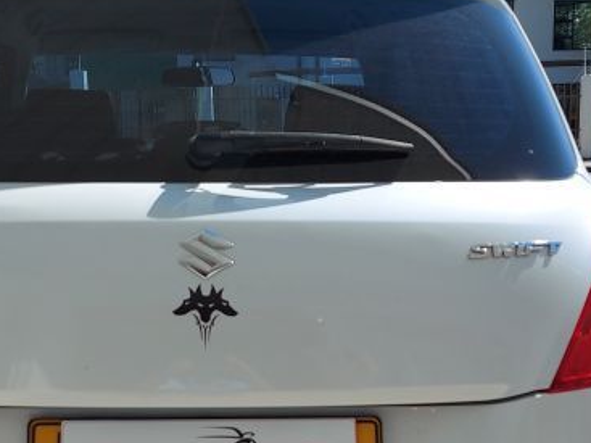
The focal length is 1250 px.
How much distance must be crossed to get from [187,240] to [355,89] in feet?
1.84

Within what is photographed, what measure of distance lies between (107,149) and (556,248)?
83 centimetres

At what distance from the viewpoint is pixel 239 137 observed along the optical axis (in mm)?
2330

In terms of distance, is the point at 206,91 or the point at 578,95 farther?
the point at 578,95

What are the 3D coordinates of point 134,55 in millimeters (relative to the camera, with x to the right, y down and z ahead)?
(-319, -328, 2495)

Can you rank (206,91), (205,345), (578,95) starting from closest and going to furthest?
(205,345), (206,91), (578,95)

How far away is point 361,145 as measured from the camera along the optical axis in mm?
2353

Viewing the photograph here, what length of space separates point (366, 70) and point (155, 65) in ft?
1.37

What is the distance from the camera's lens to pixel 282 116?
97.1 inches

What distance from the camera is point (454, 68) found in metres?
2.53

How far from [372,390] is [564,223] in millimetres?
472

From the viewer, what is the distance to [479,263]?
215 cm

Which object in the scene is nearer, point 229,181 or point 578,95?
point 229,181

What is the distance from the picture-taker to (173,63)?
2496 millimetres

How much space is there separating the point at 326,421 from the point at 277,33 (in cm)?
82

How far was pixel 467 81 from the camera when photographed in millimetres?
2509

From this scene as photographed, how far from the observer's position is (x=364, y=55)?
98.9 inches

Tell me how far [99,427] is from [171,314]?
23 centimetres

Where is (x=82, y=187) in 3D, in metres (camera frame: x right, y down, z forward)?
(-0.38, -0.06, 2.22)

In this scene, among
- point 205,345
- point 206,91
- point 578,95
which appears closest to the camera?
point 205,345

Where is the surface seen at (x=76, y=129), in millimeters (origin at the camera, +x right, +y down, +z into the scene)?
(-416, -174, 2376)

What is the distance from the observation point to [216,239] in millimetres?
2097
